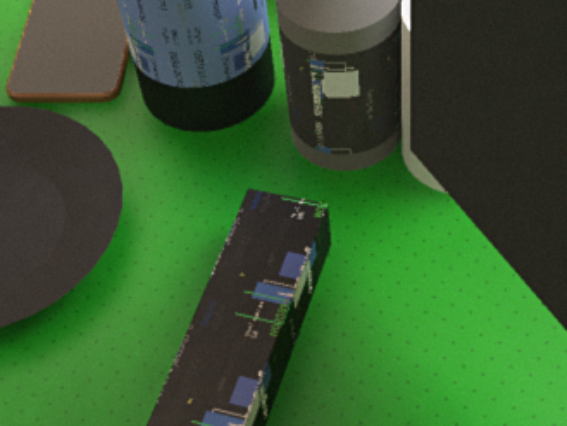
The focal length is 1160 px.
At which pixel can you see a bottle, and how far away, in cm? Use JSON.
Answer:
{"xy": [342, 42], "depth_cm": 62.3}

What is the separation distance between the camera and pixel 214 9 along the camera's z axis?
2.170 feet

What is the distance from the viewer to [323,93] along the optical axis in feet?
2.154

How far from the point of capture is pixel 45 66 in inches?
30.46

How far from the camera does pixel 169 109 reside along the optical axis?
727 mm

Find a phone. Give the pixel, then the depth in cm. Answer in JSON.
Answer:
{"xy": [71, 31], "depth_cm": 79.2}
